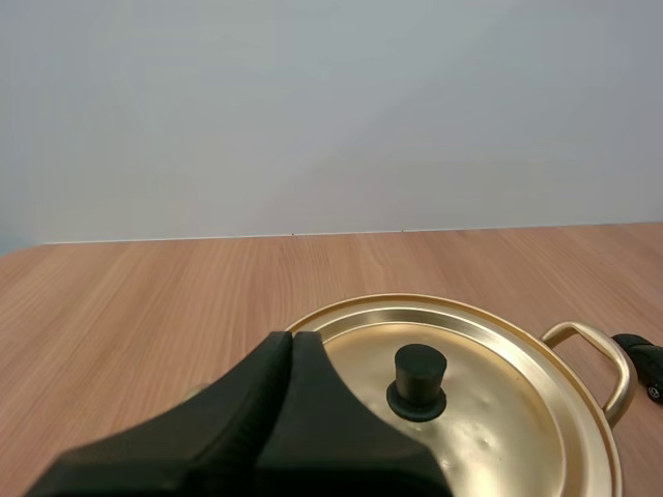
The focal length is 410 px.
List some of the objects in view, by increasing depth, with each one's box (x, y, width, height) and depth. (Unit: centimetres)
- black plastic object: [386, 344, 60, 78], 17.5 cm
- gold pot with lid: [289, 294, 347, 203], 18.6 cm

